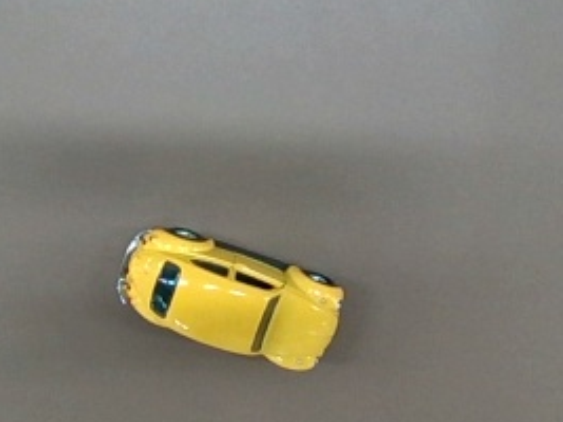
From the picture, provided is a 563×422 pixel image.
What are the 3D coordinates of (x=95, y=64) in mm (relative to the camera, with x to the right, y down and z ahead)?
(-89, -70, 384)

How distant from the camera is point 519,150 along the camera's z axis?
40.5 centimetres

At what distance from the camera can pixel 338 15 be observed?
0.385 m

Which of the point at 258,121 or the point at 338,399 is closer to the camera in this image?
the point at 258,121

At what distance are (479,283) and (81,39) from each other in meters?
0.231

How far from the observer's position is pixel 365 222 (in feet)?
1.345

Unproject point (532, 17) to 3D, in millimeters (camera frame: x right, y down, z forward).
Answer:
(119, -92, 390)

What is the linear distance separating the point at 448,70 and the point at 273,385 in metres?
0.181

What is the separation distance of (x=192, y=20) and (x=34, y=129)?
0.306ft

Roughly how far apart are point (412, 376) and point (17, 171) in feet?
0.739

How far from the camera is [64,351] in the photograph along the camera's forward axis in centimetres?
41.7

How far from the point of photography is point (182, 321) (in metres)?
0.382

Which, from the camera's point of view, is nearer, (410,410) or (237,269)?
(237,269)

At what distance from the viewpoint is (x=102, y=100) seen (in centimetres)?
38.8

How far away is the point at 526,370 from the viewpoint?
432mm

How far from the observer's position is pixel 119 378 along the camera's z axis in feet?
1.384

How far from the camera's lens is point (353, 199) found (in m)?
0.407

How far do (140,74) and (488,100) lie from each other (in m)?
0.168

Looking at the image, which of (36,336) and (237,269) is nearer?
(237,269)

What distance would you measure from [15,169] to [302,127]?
0.142 metres

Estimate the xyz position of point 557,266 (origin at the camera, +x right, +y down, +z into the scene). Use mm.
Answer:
(138, 28, 420)
